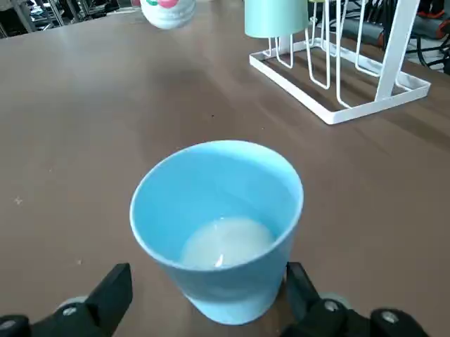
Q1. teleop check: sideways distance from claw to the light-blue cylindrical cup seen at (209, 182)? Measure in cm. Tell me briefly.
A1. Maybe 0.1 cm left.

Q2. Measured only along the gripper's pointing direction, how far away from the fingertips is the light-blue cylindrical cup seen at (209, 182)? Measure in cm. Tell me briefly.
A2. Still 1.1 cm.

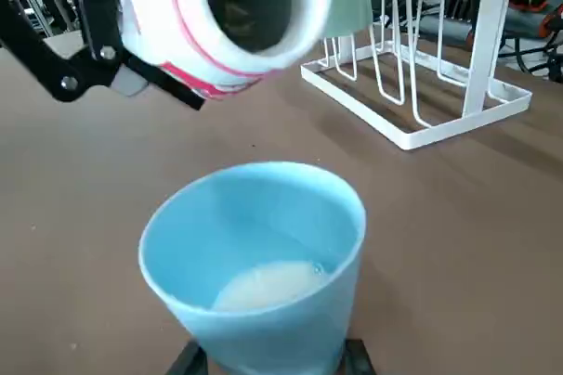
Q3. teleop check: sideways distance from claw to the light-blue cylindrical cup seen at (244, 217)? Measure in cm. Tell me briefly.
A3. Maybe 1.5 cm left.

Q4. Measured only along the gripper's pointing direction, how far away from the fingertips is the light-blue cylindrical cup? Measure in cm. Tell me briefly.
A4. Still 1.1 cm.

